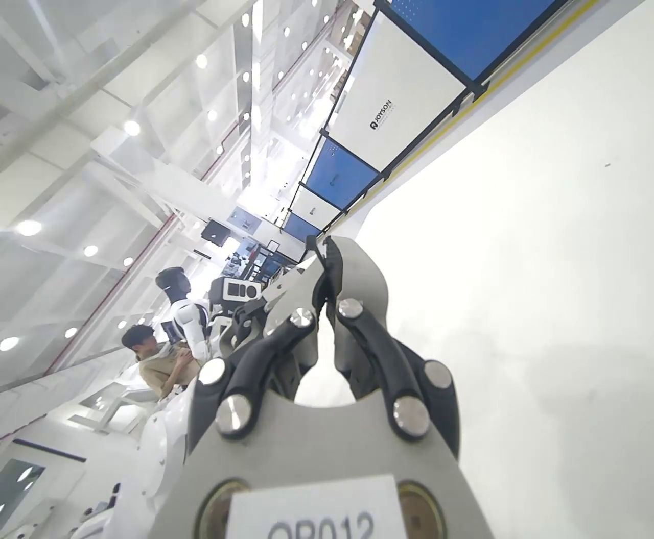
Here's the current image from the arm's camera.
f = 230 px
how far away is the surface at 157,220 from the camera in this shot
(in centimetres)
Roughly 406.9 centimetres.
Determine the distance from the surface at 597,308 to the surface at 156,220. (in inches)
~208.8 inches
